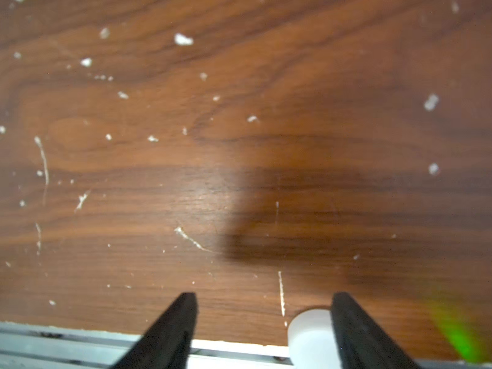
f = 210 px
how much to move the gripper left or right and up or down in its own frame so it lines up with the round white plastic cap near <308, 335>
2.9cm to the right, then 3.2cm down.
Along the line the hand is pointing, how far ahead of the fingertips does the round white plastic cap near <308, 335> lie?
Roughly 0.6cm.
